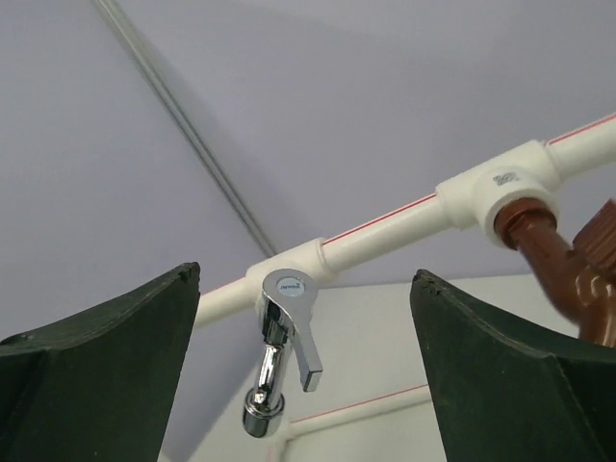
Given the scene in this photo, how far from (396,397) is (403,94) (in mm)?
486

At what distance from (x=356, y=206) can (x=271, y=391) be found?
0.629m

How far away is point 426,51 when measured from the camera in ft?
1.835

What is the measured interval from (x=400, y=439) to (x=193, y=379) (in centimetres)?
49.4

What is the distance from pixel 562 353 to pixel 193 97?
0.912 m

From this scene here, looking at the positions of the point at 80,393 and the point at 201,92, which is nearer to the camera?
the point at 80,393

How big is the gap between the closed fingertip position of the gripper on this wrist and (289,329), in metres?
0.046

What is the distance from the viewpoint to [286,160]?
0.829 meters

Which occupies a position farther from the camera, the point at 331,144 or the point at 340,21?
the point at 331,144

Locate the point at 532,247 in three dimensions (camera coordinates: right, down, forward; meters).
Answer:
(0.102, 0.008, 0.170)

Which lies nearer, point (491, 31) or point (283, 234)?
point (491, 31)

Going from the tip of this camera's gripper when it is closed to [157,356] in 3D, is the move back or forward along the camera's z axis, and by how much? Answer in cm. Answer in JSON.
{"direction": "back", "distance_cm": 3.9}

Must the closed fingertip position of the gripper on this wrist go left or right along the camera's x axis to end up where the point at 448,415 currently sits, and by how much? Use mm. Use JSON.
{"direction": "right", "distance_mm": 43}

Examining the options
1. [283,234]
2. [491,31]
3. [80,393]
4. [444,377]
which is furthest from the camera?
[283,234]

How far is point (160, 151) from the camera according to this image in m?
0.863

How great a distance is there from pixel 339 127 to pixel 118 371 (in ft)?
2.206

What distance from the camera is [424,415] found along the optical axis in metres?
0.554

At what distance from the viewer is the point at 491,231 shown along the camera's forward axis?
20.1 centimetres

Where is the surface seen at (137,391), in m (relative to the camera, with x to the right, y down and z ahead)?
(-0.045, 0.042, 0.099)

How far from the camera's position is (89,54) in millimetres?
784

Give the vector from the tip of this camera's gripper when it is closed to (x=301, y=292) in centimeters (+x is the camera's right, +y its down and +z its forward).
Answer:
(-0.1, 1.4, 4.8)

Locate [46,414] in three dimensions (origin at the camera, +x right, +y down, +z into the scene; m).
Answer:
(-0.046, 0.032, 0.066)

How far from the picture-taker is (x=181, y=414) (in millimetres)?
812

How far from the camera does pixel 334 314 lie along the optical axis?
35.33 inches

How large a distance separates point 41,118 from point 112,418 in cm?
81.4

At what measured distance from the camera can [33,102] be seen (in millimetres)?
700

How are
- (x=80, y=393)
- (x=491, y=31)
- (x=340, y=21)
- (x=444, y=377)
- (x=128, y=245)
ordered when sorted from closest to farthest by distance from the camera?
(x=80, y=393) < (x=444, y=377) < (x=491, y=31) < (x=340, y=21) < (x=128, y=245)
